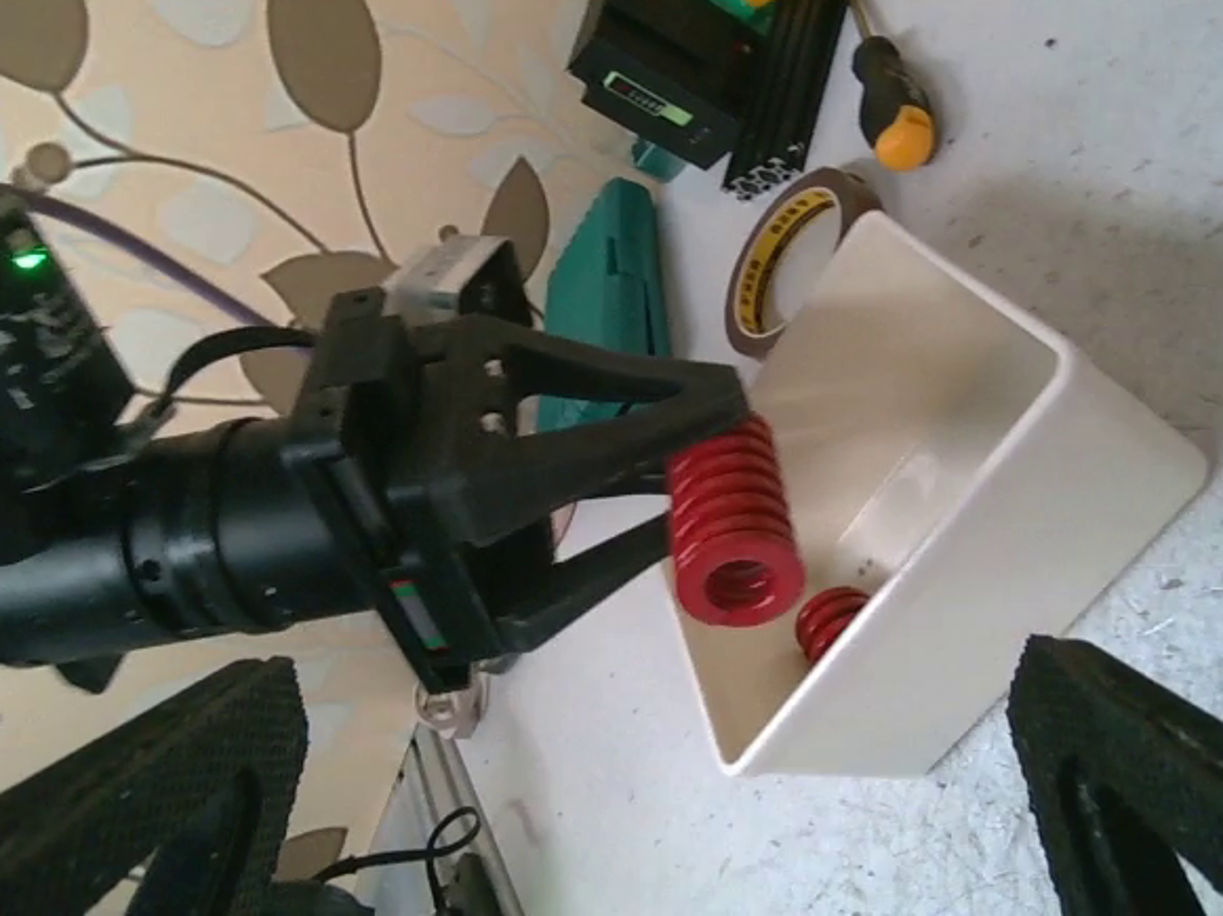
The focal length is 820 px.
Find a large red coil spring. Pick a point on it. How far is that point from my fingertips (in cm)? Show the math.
Where the fingertips would meet: pixel (641, 689), depth ~ 9.6 cm
Large red coil spring: pixel (725, 525), depth ~ 18.5 cm
Ahead = object depth - fingertip depth = 18.5 - 9.6 = 8.9 cm
Right of the fingertips ~ 2.0 cm
Down from the fingertips ~ -0.6 cm
Distance = sqrt(ahead**2 + right**2 + down**2) = sqrt(8.9**2 + 2.0**2 + (-0.6)**2) = 9.1 cm
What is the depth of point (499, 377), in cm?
21.2
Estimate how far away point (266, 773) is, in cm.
8.8
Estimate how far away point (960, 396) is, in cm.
29.2
